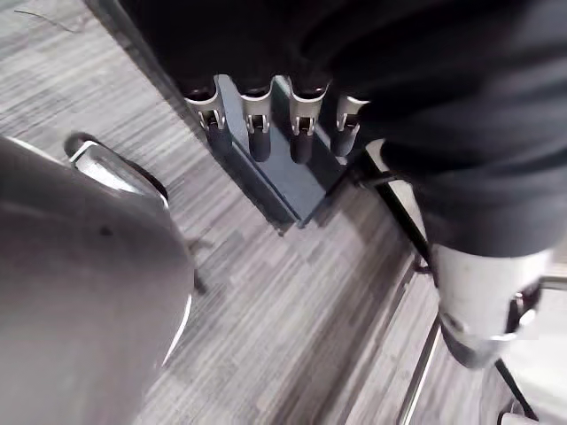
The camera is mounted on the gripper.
Can you tell how far the spot at (215, 158) is from the camera, in cm?
65.8 cm.
If you measured straight from the spot at (35, 63) to the spot at (143, 60) with a ruler, what would you get, in cm?
19.1 cm.
How far back from the lens is the spot at (297, 96), in cm?
12.5 cm.
Which of the spot at (28, 58) and the spot at (143, 60) is at the greater distance from the camera?
The spot at (143, 60).
Find which of the spot at (20, 223) and the spot at (35, 63) lies farther from the camera.
The spot at (35, 63).
Is the spot at (441, 246) less than 20 cm away from where the picture was taken? (yes/no)
Yes.
